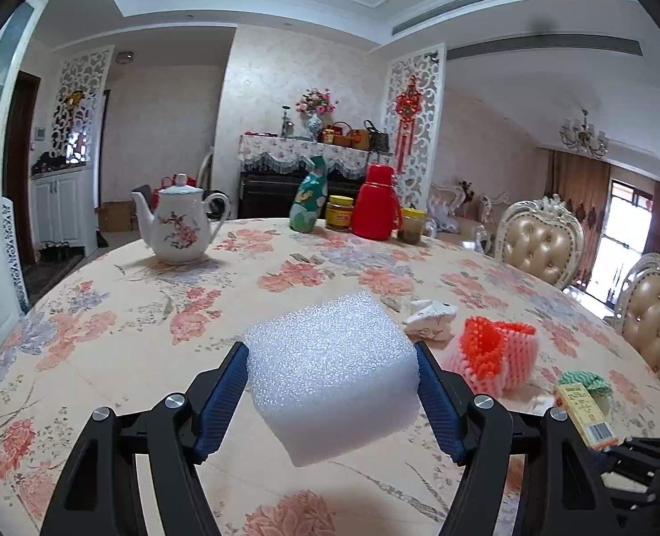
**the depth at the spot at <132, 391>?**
Approximately 19.0 centimetres

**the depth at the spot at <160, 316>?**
Approximately 31.5 centimetres

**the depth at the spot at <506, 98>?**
Approximately 281.9 centimetres

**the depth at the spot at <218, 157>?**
Approximately 237.1 centimetres

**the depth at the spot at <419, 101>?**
Approximately 228.2 centimetres

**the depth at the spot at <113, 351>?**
Approximately 22.8 centimetres

